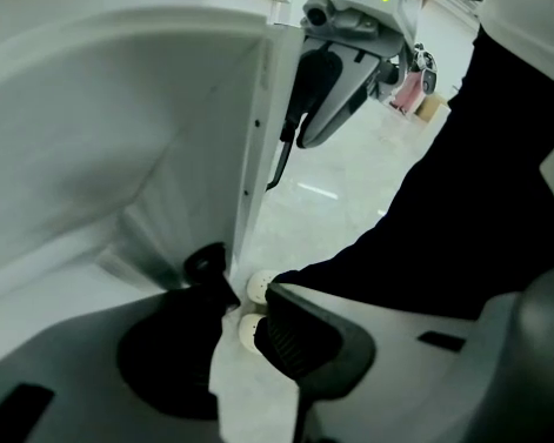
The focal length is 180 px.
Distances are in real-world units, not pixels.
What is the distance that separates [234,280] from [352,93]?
62.0 centimetres

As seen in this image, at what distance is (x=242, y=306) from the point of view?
571 millimetres

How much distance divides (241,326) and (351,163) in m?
1.152

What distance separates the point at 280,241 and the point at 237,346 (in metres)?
0.416

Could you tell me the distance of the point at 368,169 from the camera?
47.20 inches

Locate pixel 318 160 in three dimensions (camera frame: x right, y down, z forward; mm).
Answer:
(267, -381, 1078)

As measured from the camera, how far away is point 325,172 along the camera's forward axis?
104.3 centimetres

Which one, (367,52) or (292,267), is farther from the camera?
(292,267)

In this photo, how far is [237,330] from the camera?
526 millimetres

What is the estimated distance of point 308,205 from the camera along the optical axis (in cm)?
88.1

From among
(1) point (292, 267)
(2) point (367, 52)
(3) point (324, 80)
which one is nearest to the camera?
(2) point (367, 52)

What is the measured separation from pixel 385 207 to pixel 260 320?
0.975 meters

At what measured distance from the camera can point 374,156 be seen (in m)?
1.325

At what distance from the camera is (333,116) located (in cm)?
12.6

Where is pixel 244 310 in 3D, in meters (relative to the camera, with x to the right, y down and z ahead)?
(-0.103, 0.302, 0.563)

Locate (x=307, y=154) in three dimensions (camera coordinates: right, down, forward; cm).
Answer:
(20.2, -42.2, 108.0)

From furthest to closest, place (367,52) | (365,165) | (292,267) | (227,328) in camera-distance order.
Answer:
(365,165), (292,267), (227,328), (367,52)

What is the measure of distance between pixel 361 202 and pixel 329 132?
0.974 meters

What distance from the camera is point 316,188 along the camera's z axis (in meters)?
0.954

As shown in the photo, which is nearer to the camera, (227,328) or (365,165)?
(227,328)

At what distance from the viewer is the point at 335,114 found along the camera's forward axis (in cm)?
12.4

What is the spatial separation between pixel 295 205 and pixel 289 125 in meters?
0.715

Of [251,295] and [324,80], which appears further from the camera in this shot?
[251,295]
